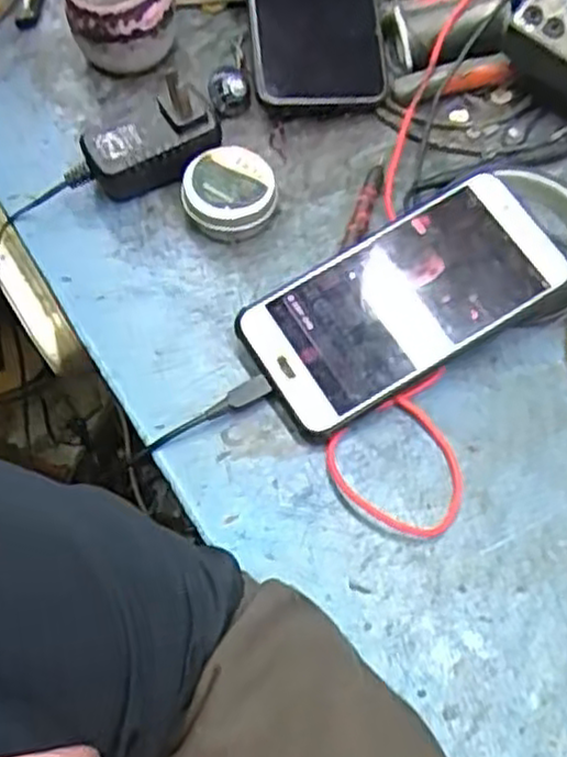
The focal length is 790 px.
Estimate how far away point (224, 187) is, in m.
0.42
